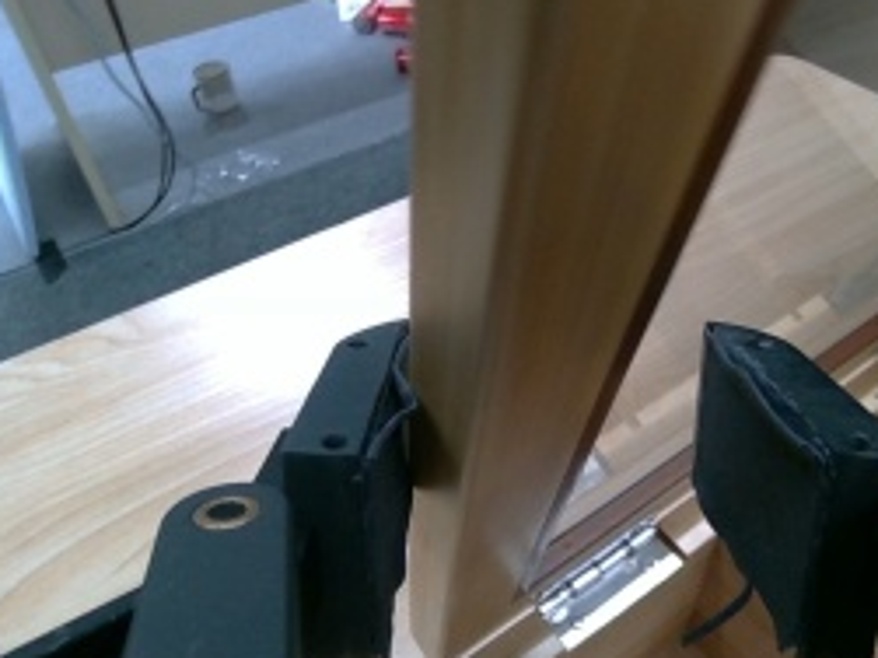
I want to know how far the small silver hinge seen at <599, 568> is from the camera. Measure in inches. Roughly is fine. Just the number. 8
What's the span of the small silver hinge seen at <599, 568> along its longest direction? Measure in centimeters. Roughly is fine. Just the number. 4
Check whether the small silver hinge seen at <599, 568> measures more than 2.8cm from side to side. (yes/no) no
